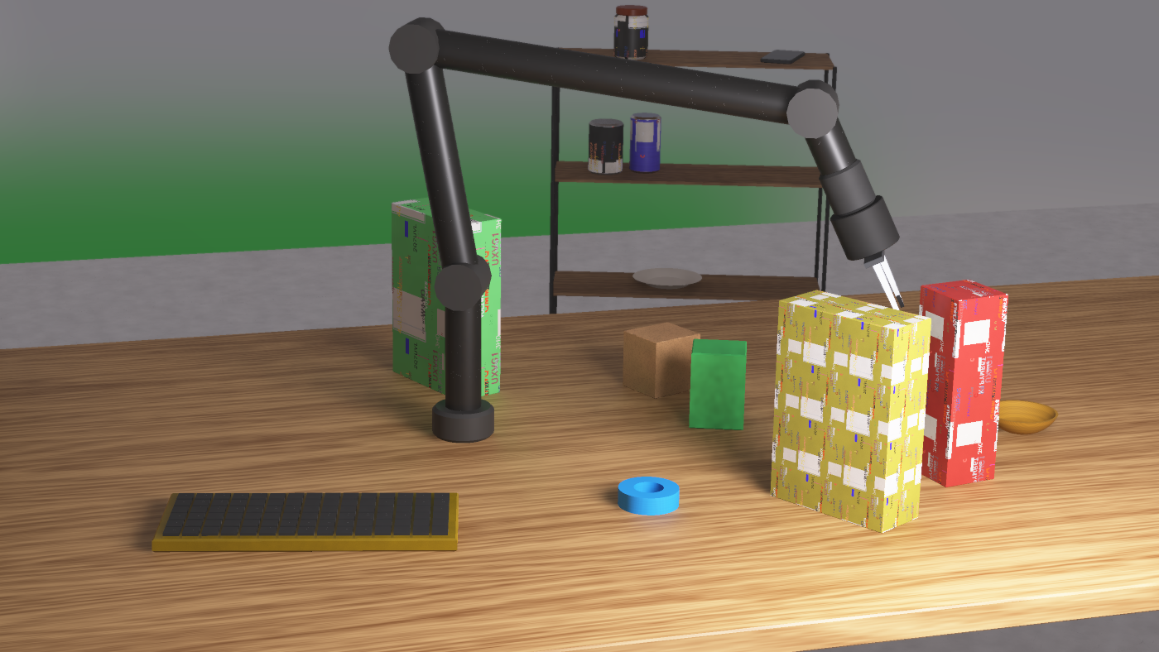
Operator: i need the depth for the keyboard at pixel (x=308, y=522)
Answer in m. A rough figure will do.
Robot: ~2.0 m
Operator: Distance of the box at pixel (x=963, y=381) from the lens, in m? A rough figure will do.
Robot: ~2.2 m
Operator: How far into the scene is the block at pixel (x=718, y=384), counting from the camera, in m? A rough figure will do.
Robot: ~2.4 m
